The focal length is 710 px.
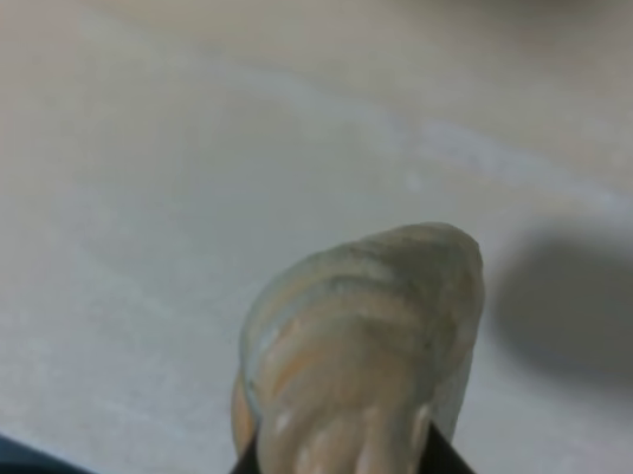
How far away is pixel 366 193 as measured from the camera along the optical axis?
26.6 cm

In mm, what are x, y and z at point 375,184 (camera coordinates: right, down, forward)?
(22, -19, 264)

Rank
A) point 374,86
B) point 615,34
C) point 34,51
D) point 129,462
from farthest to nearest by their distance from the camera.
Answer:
point 129,462, point 34,51, point 374,86, point 615,34

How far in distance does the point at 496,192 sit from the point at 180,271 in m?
0.134

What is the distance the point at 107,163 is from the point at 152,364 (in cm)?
9.3

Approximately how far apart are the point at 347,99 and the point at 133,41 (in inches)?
3.45

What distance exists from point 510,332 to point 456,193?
56mm

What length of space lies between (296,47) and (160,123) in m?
0.065

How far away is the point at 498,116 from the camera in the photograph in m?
0.244

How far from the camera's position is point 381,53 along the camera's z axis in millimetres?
250

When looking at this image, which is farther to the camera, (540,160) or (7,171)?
(7,171)

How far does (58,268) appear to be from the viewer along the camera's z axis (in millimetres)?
322

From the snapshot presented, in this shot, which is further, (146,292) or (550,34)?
(146,292)

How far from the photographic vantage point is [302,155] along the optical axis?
26.9 cm

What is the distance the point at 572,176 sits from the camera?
243 millimetres

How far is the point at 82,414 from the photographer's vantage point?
0.344m

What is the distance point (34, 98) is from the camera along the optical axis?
0.297 meters

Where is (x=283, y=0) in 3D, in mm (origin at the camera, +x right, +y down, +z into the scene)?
(-12, -83, 255)

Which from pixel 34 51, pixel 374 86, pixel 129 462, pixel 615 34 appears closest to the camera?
pixel 615 34

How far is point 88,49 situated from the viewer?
0.284 metres

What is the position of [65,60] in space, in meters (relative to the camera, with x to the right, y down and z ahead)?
(-0.100, -0.070, 0.288)

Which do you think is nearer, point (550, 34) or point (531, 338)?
point (550, 34)

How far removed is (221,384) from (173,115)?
11.8 cm
